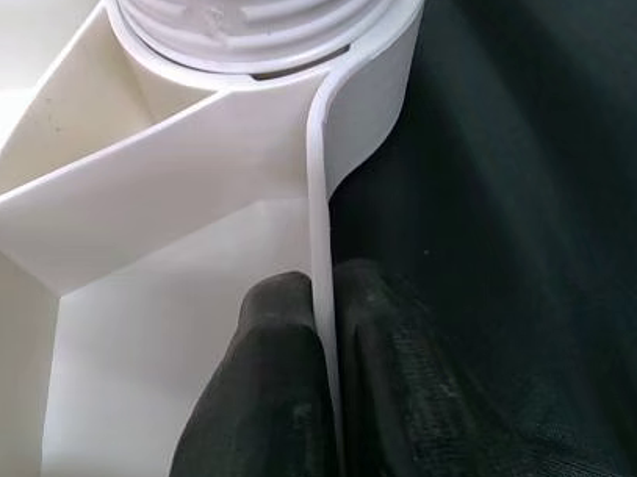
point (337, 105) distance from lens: 11 centimetres
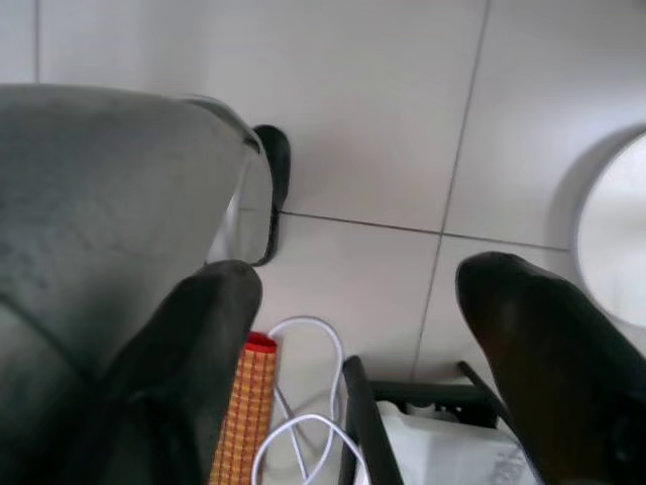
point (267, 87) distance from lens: 56 centimetres
